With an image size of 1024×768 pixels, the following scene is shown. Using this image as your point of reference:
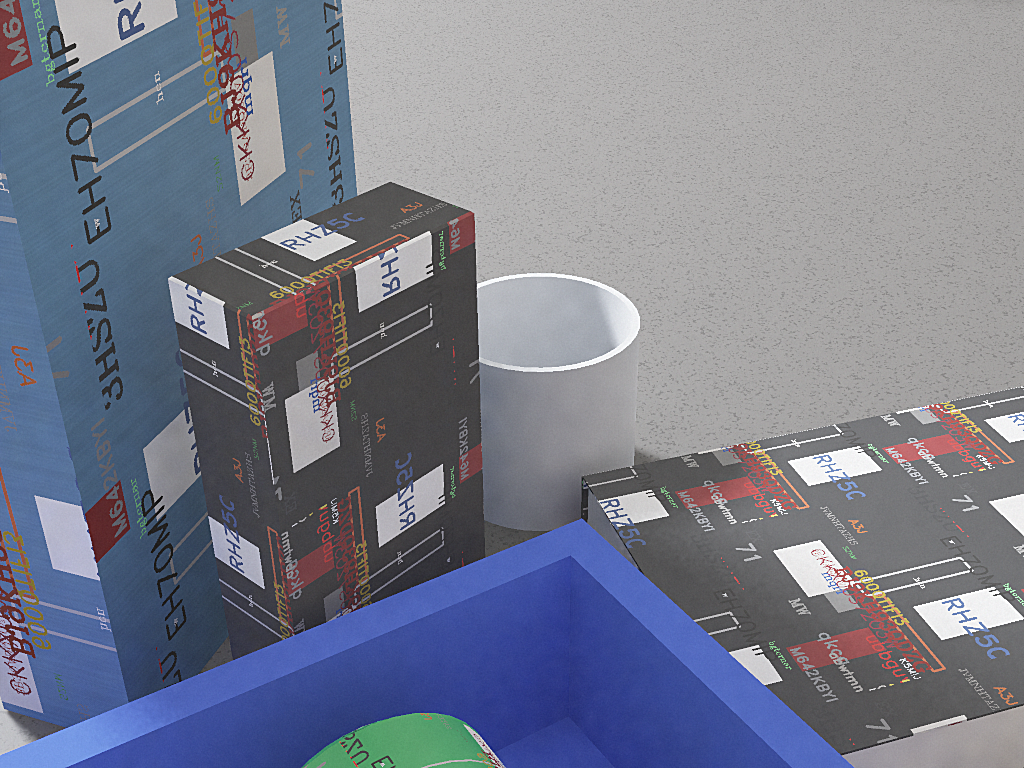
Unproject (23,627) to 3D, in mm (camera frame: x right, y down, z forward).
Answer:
(-163, 81, 442)

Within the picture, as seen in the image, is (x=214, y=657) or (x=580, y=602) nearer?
(x=580, y=602)

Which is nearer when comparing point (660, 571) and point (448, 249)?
point (448, 249)

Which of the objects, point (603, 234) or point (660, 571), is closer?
point (660, 571)

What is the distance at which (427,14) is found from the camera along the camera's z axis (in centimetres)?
117.5

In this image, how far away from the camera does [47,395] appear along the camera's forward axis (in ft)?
1.245

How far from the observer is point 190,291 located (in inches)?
14.39

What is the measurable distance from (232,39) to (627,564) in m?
0.212

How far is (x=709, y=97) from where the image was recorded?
3.241 ft

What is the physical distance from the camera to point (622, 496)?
20.30 inches

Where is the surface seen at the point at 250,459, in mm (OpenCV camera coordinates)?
(-75, 22, 382)

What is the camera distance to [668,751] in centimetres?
40.6

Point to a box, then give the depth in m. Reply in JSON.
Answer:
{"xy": [336, 409], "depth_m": 0.388}

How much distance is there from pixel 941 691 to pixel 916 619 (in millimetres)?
34

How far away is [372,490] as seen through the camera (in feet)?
1.359

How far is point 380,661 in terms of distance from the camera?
399mm

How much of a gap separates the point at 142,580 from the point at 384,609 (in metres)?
0.090

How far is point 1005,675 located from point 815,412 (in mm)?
213
